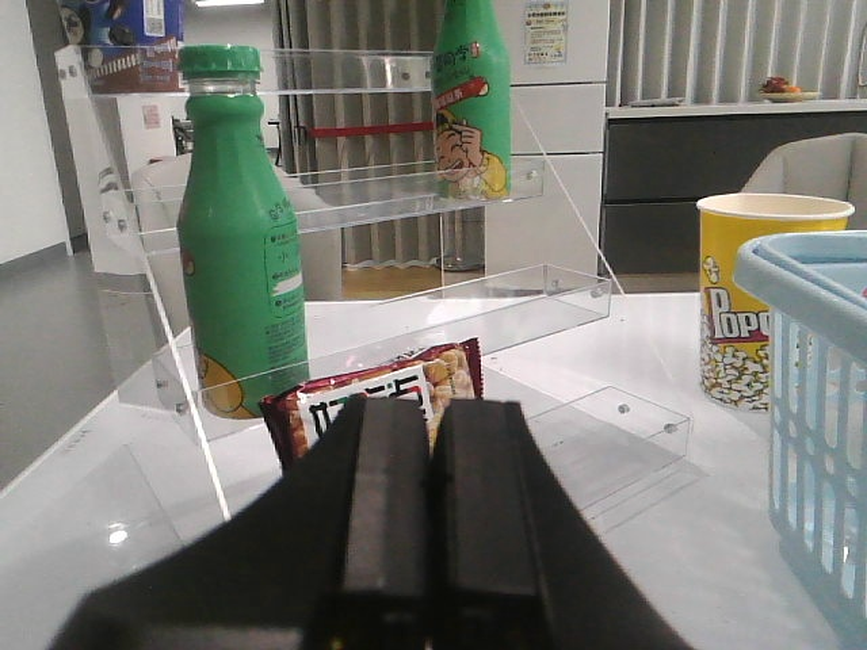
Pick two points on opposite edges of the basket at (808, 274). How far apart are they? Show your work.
Physical span ≈ 20.0 cm
Opposite edges: (800, 233), (800, 577)
Apparent span = 577 − 233 = 344 px
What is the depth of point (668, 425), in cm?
56.4
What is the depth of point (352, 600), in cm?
6.9
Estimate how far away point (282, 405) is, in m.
0.352
